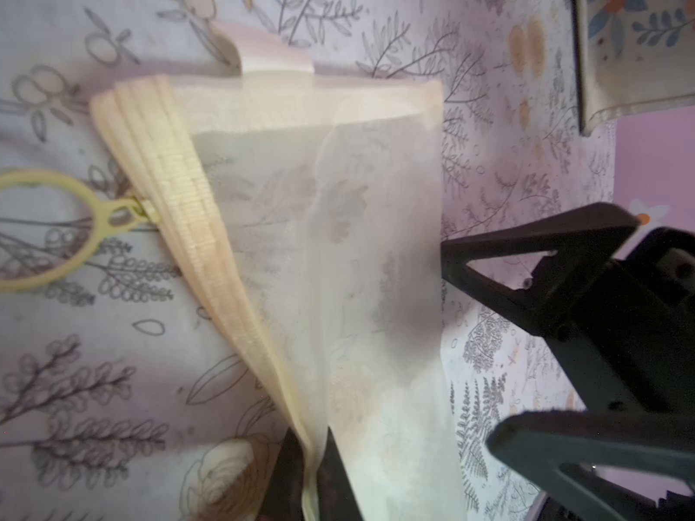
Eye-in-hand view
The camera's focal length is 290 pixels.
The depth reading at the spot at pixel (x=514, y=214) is 223 millimetres.
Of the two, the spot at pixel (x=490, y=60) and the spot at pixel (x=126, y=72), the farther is the spot at pixel (x=490, y=60).
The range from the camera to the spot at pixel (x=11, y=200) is 47 millimetres.
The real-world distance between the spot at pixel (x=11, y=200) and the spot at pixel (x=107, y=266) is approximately 19 millimetres.
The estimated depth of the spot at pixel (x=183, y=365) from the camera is 69 millimetres.
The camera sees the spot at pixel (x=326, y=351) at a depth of 102 millimetres.
